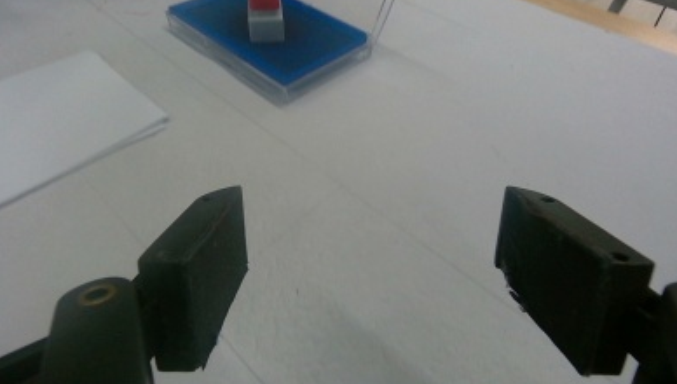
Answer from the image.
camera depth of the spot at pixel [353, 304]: 0.163 m.
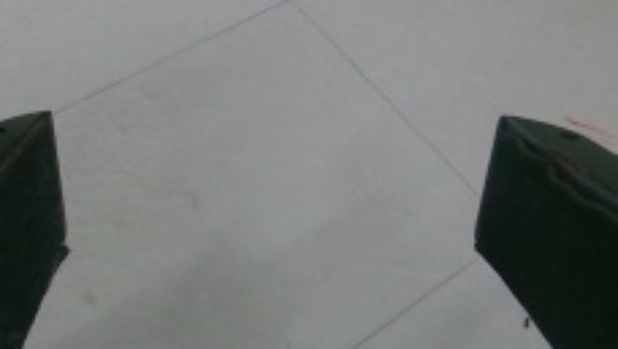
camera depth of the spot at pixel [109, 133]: 0.150 m.
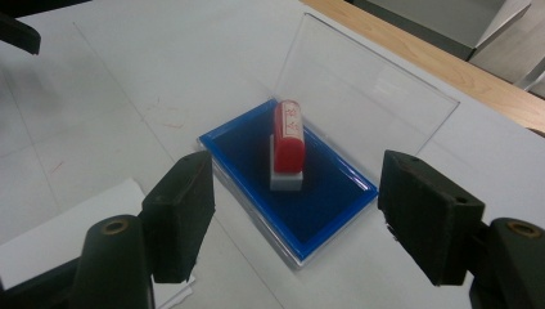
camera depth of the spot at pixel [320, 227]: 0.197 m.
